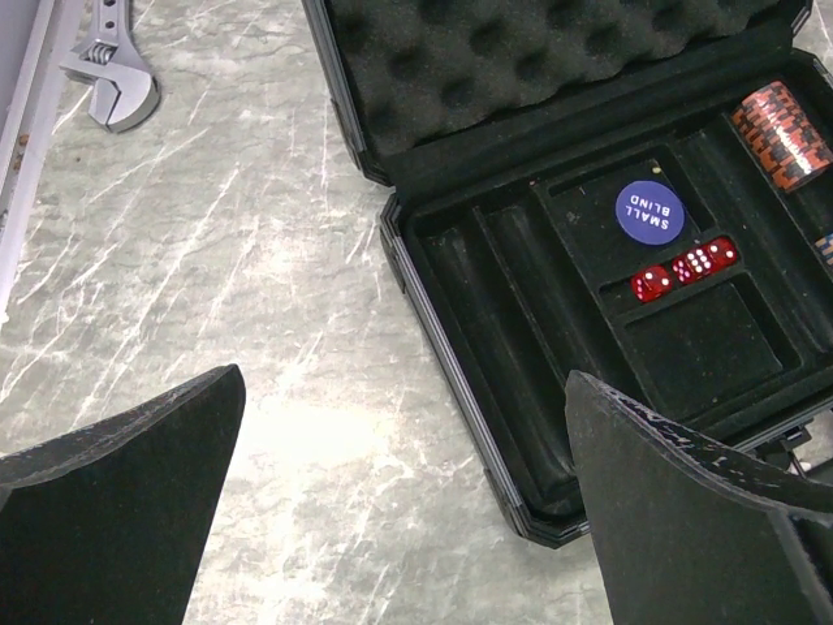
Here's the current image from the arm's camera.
- Please tell me the depth of the round blue button as seen from the camera.
A. 0.270 m B. 0.767 m C. 0.542 m D. 0.382 m
- D.
- How far forward must the end effector still travel before its fingertips come level with the lid at 436,64?
A. 0.122 m B. 0.225 m C. 0.415 m D. 0.763 m
- B.
- which way to nudge the arm for the lid at 436,64, left or right
A. left B. right
- B.
- Do I correct left or right to get aligned with the round blue button?
A. left B. right
- B.
